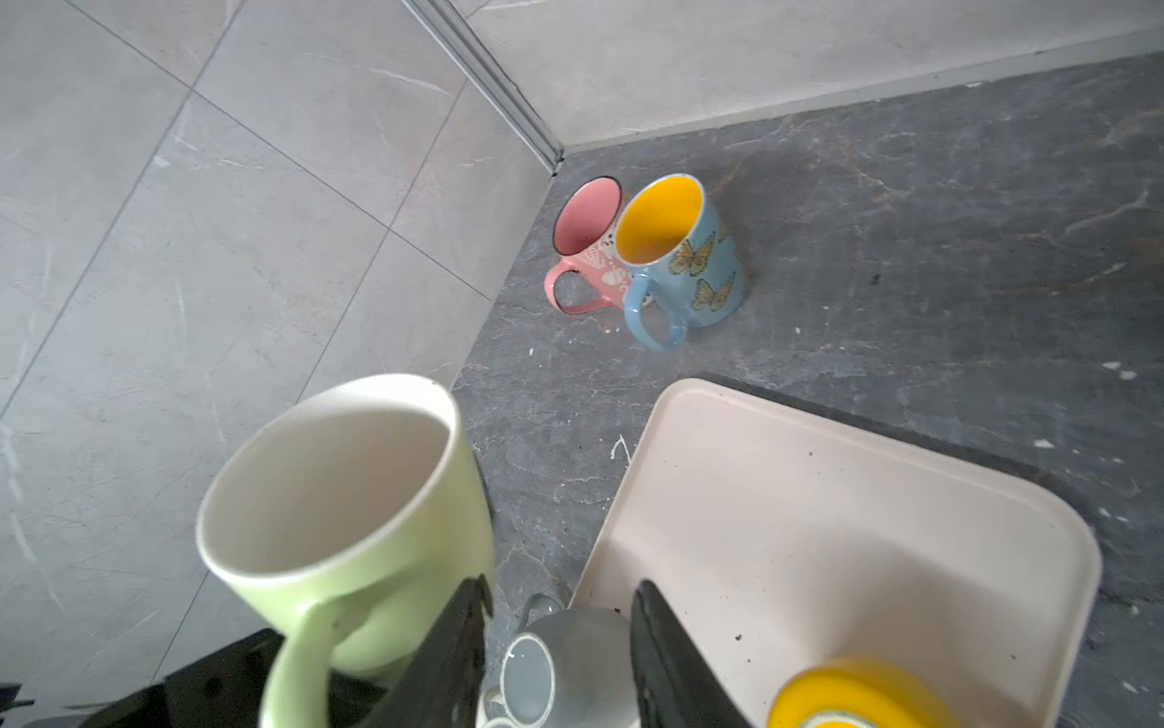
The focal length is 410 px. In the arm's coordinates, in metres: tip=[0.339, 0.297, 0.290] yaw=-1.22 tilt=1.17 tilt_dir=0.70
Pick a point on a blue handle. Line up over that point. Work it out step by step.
Blue handle: at (636, 296)
Going straight down, the gripper lands at: (805, 630)
Offset right in the image ~ -0.039 m
Offset up in the image ~ 0.225 m
Image right, in the arm's axes = (cos(yaw), sin(yaw)) = (cos(-1.22), sin(-1.22)) = (0.344, -0.939)
Image up, in the arm's axes = (-sin(yaw), cos(yaw)) = (0.939, 0.344)
Move = offset right * image right + offset up * image up = -0.039 * (0.344, -0.939) + 0.225 * (0.939, 0.344) = (0.198, 0.114) m
New position = tip + move = (0.339, 0.297) + (0.198, 0.114) = (0.537, 0.411) m
Distance to move = sqrt(0.198**2 + 0.114**2) = 0.228 m
Lined up already (within 0.02 m)? 0.228 >= 0.02, so no
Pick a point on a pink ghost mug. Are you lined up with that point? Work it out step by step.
Pink ghost mug: at (584, 229)
Going straight down, the gripper lands at: (805, 630)
Offset right in the image ~ -0.093 m
Offset up in the image ~ 0.354 m
Image right, in the arm's axes = (cos(yaw), sin(yaw)) = (cos(-1.22), sin(-1.22)) = (0.344, -0.939)
Image up, in the arm's axes = (-sin(yaw), cos(yaw)) = (0.939, 0.344)
Move = offset right * image right + offset up * image up = -0.093 * (0.344, -0.939) + 0.354 * (0.939, 0.344) = (0.300, 0.209) m
New position = tip + move = (0.339, 0.297) + (0.300, 0.209) = (0.639, 0.506) m
Distance to move = sqrt(0.300**2 + 0.209**2) = 0.366 m
Lined up (within 0.02 m)? 0.366 >= 0.02, so no
